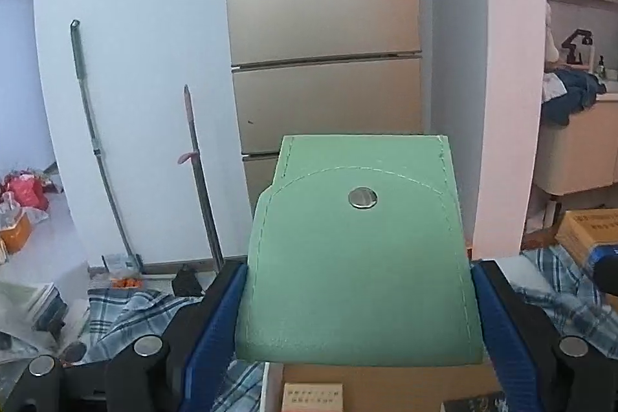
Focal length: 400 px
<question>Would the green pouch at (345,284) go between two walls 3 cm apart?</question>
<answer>no</answer>
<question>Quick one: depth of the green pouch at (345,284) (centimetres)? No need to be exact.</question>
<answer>11 cm</answer>
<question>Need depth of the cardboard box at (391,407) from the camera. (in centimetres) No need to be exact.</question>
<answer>33 cm</answer>
